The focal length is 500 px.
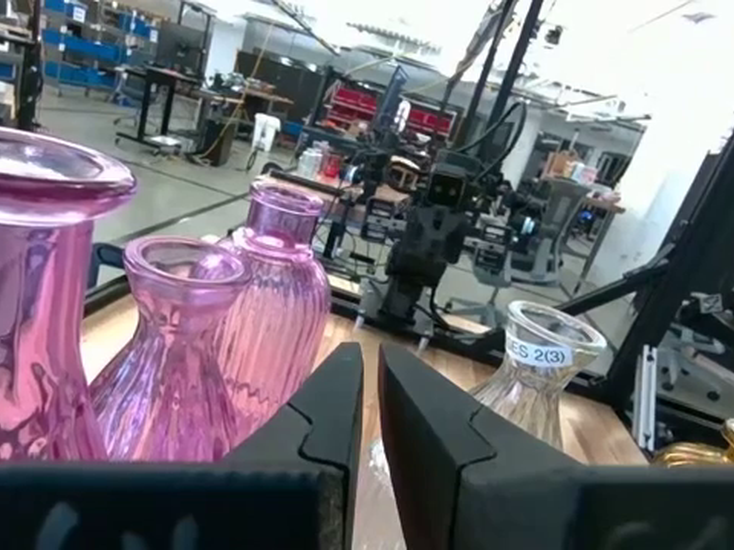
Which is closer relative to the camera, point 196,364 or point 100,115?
point 196,364

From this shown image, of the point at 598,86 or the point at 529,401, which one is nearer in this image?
the point at 529,401

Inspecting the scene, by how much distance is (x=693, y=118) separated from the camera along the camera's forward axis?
15.197 ft

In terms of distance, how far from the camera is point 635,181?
5013 mm

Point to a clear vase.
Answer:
(540, 367)

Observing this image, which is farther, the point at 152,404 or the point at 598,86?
the point at 598,86

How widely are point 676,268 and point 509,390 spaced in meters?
0.673

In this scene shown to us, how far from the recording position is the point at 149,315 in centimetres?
14.2

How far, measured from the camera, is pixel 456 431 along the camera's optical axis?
0.068m

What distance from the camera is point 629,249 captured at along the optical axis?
16.577ft

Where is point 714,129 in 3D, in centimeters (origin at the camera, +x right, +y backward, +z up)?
(300.5, -450.0, 126.6)

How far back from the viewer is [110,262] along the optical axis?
0.670 metres

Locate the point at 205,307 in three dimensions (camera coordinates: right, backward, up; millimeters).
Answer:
(-48, -144, -10)

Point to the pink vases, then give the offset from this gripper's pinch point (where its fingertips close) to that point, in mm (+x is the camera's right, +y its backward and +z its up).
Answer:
(253, 327), offset (-46, -78, 0)

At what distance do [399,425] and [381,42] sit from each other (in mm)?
5576

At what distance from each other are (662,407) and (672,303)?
0.614 ft

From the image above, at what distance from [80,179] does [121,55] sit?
20.949ft

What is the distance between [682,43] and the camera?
15.210ft

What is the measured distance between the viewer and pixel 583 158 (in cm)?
529.9
